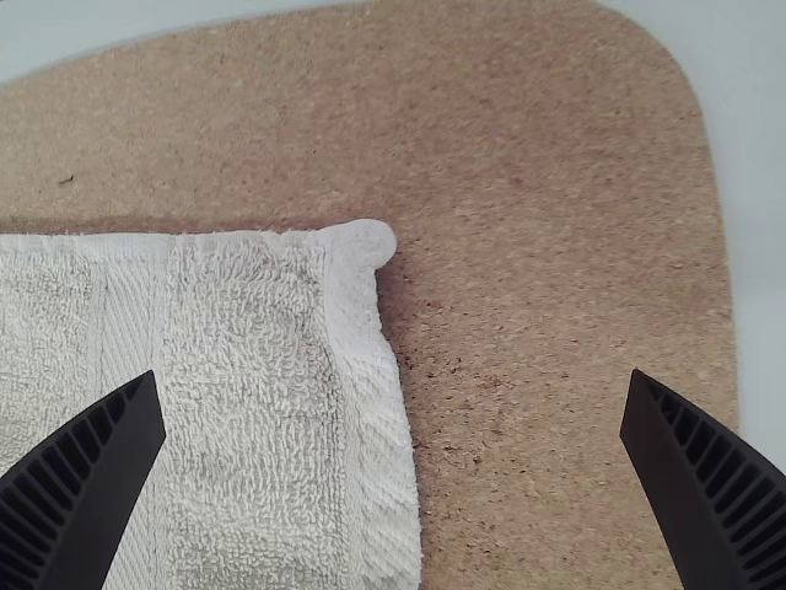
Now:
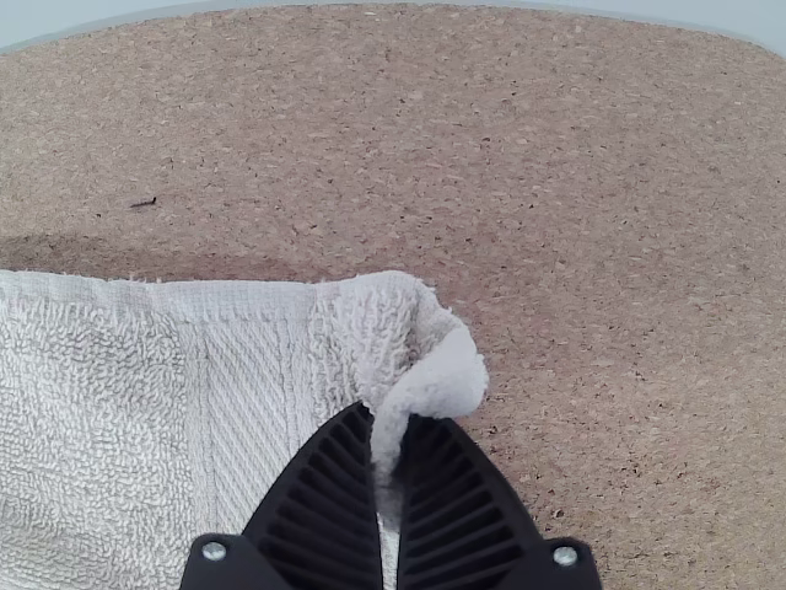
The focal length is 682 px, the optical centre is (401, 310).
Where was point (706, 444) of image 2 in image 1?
[480, 341]
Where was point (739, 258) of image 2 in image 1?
[512, 173]
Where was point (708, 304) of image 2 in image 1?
[476, 215]
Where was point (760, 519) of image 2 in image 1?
[557, 423]
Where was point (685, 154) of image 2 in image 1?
[457, 92]
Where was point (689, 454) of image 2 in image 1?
[462, 350]
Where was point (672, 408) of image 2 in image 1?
[439, 307]
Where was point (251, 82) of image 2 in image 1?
[134, 92]
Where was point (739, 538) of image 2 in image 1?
[533, 441]
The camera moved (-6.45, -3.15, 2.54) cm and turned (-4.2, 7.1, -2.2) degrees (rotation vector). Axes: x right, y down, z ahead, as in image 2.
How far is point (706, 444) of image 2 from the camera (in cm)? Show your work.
In image 1: (480, 341)
Lens distortion: too large to triangulate
Depth ≈ 12.5 cm
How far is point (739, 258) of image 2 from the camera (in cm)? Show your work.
In image 1: (512, 173)
Lens distortion: too large to triangulate
Depth ≈ 12.8 cm
